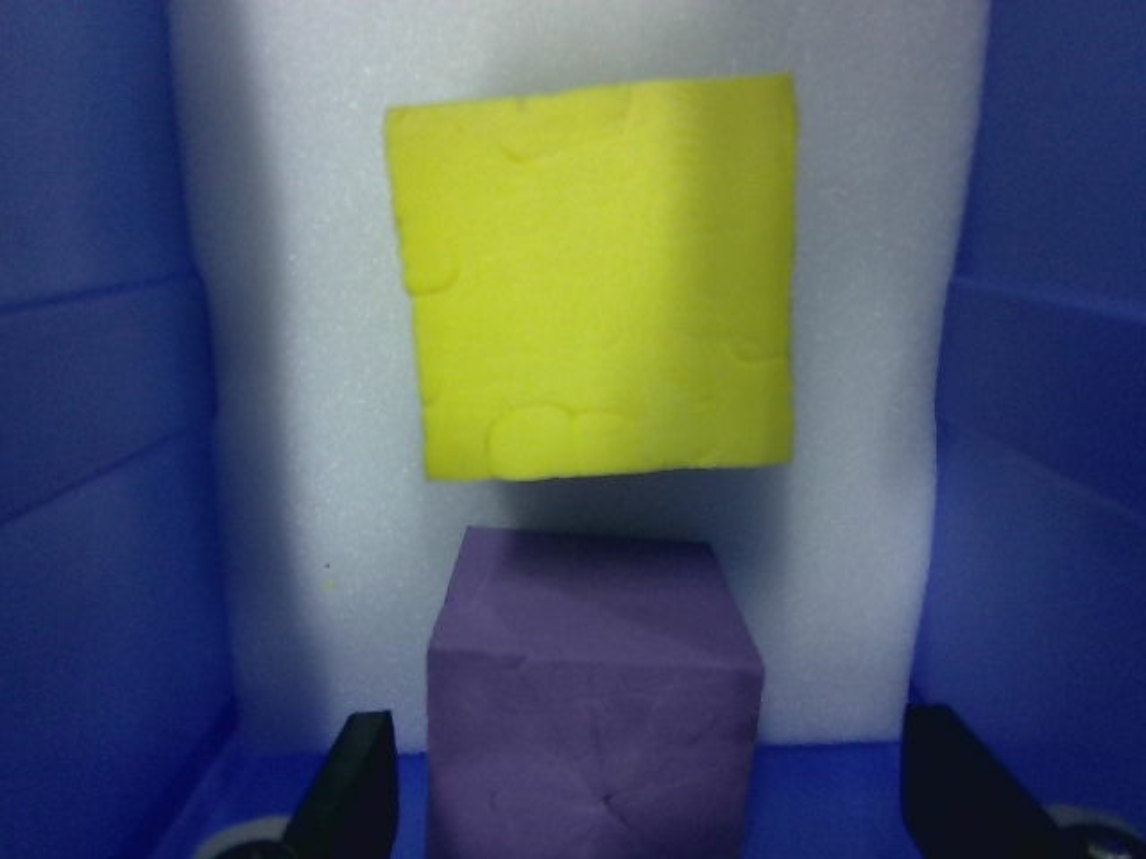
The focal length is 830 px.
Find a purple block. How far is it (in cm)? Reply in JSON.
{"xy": [593, 697], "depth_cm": 14.7}
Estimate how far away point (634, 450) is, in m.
0.132
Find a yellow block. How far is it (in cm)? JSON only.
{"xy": [600, 276], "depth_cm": 12.6}
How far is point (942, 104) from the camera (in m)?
0.177
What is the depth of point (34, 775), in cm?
13.8
